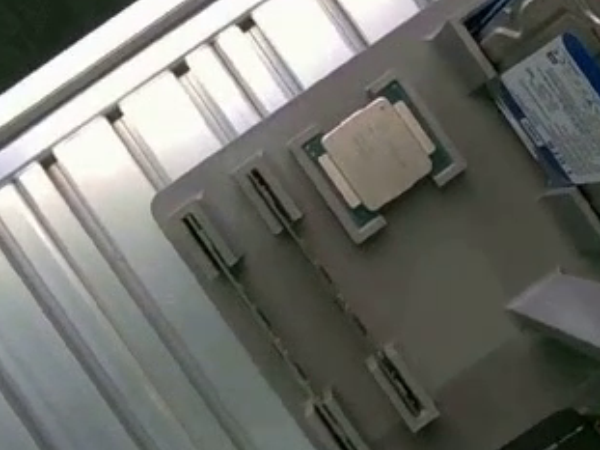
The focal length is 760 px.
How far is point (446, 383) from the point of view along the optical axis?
370 mm

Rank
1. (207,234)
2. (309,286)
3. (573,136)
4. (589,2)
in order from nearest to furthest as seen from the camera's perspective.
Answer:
1. (589,2)
2. (573,136)
3. (207,234)
4. (309,286)

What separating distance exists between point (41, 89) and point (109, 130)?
0.039 meters

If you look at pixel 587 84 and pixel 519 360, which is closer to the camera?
pixel 587 84

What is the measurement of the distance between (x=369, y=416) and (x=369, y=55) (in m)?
0.175

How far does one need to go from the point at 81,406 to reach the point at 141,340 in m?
0.044

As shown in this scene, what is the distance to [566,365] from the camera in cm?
37.0

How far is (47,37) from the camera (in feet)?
3.938

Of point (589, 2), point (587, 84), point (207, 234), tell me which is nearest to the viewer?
point (589, 2)

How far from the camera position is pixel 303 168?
361 mm

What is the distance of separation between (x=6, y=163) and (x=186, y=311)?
116 mm

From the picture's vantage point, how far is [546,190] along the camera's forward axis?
0.368m

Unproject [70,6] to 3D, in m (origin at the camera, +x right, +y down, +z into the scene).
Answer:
(-0.366, -0.348, 1.201)

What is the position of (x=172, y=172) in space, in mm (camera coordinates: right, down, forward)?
(-63, -26, 376)

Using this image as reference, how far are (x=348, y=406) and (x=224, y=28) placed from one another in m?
0.195

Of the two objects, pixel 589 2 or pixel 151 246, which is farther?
pixel 151 246

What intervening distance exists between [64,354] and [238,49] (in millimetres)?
173

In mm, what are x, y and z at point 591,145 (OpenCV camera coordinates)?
(115, -31, 296)

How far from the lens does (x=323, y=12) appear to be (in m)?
0.376

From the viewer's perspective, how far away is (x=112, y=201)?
1.235 ft

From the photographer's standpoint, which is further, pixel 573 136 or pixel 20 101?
pixel 20 101

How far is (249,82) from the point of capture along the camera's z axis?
376mm

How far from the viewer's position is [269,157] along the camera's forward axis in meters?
0.368
